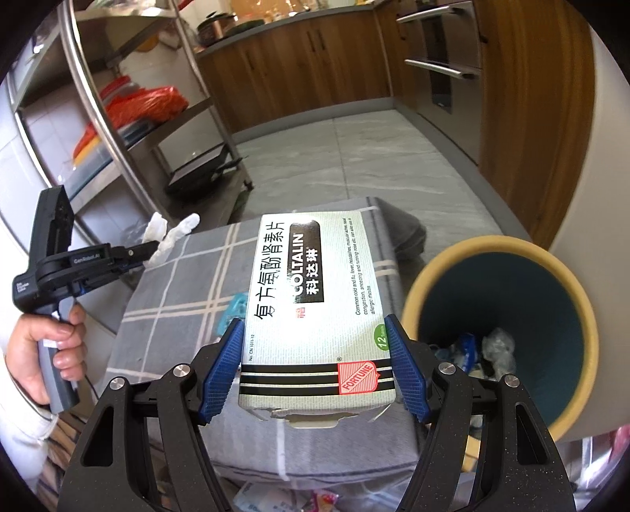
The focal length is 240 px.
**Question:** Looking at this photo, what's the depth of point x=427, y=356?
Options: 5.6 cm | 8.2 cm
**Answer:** 8.2 cm

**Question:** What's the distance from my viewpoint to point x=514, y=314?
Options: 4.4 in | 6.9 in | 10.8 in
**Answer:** 10.8 in

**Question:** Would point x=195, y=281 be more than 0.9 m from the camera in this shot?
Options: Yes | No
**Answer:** No

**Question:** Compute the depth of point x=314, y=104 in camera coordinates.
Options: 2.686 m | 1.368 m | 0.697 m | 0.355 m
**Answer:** 1.368 m

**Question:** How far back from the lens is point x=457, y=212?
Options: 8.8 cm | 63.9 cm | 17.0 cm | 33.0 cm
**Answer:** 63.9 cm

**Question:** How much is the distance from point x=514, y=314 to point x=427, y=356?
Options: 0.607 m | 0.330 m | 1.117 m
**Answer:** 0.330 m

